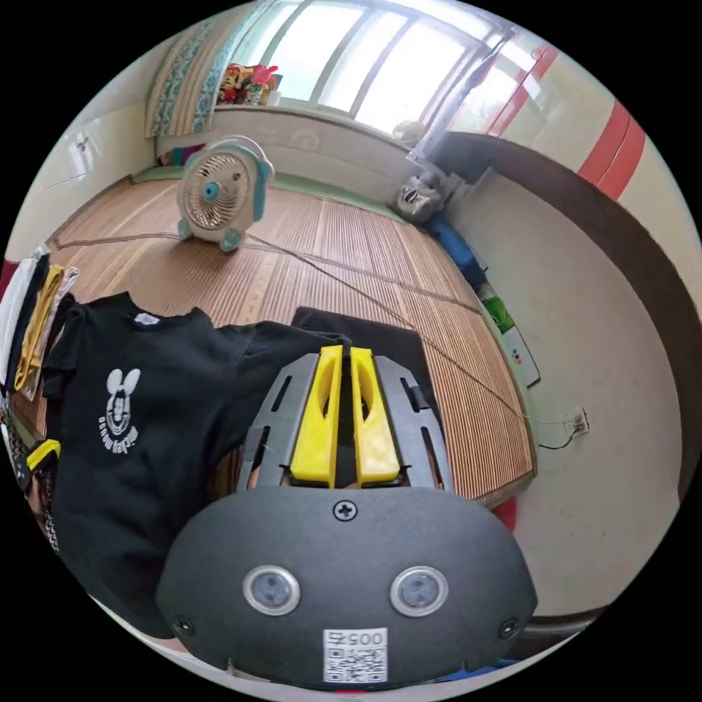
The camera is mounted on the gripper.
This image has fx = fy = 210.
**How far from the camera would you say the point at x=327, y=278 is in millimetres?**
630 millimeters

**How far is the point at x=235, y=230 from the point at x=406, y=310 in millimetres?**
629 millimeters

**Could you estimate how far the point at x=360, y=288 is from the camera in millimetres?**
664 millimeters

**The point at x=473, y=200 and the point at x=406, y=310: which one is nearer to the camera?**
The point at x=406, y=310

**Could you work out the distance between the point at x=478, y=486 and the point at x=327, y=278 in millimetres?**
769 millimeters

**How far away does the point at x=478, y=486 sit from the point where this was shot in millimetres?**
433 millimeters

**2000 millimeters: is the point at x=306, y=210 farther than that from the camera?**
No

